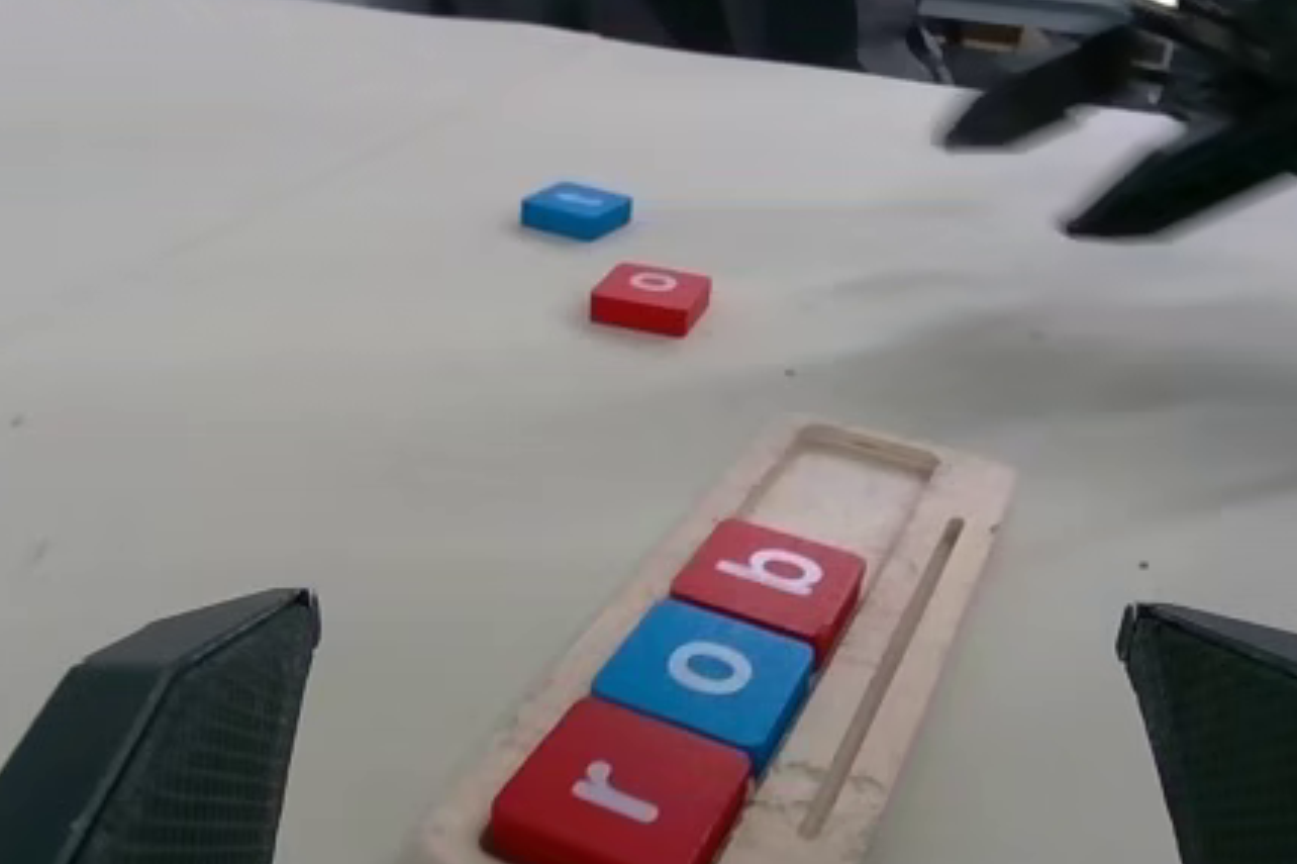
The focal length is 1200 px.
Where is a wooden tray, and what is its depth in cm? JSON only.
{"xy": [919, 510], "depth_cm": 24.9}
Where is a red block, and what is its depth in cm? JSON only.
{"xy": [622, 807], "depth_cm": 15.9}
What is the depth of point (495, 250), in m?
0.39
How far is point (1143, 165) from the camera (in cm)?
32.6
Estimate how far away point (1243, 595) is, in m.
0.24
